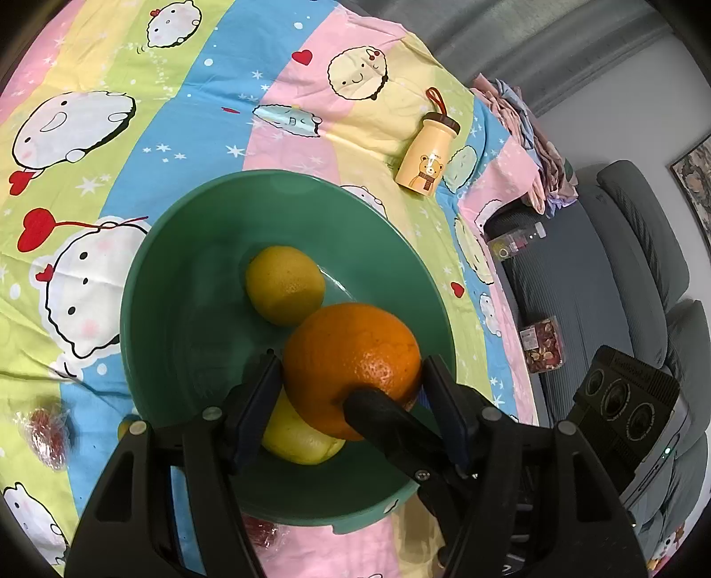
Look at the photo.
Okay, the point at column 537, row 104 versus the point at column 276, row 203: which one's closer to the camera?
point at column 276, row 203

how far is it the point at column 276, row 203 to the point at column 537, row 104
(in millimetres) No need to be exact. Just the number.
1384

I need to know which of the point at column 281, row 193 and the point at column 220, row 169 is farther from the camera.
point at column 220, row 169

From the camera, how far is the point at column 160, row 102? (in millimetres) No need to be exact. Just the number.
198

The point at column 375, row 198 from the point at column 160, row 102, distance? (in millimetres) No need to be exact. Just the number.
314

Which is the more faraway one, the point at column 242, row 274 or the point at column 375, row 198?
point at column 375, row 198

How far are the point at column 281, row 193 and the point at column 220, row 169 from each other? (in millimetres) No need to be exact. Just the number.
106

